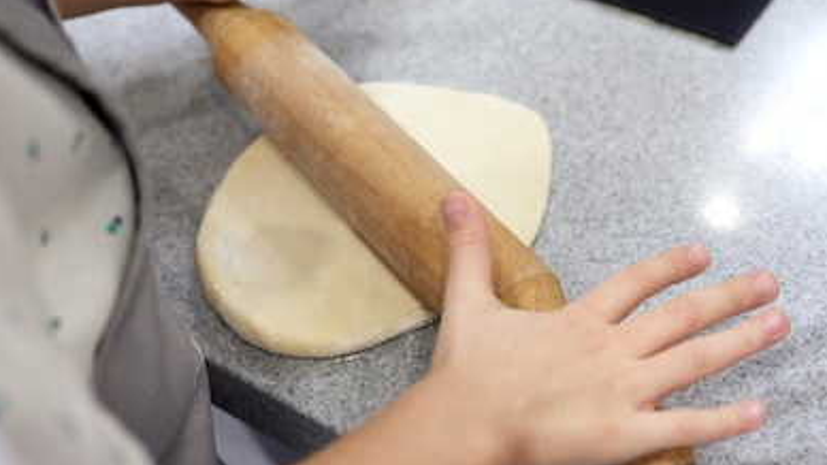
How far is the wooden rolling pin from me, looking through this camera? Give it in cm. Format: JSON
Answer: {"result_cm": 89.4}
